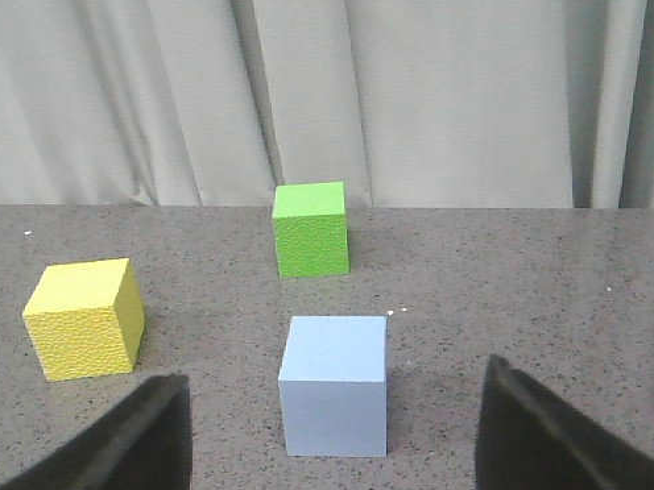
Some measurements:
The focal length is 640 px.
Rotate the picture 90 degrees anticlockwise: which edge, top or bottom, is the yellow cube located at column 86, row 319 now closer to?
bottom
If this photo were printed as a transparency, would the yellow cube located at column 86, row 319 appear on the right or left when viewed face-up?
left
